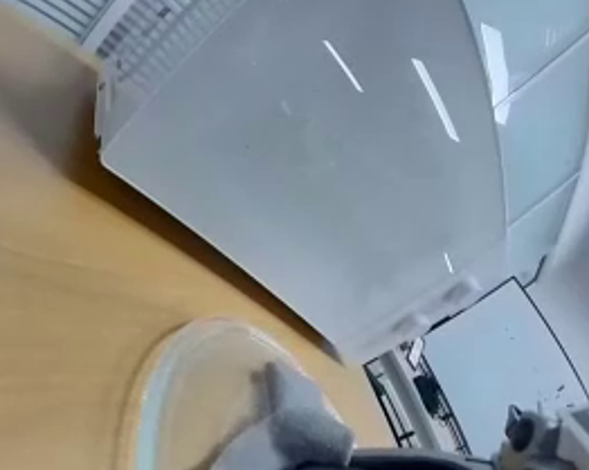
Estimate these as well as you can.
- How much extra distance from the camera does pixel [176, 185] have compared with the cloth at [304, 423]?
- Close to 2 inches.
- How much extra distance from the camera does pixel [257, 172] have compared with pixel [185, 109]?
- Close to 2 inches.
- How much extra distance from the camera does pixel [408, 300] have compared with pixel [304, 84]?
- Close to 8 inches.
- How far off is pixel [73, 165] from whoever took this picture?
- Approximately 8 inches.
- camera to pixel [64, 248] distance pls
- Somewhere near 6 inches.
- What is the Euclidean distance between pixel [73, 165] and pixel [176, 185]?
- I get 3 inches.
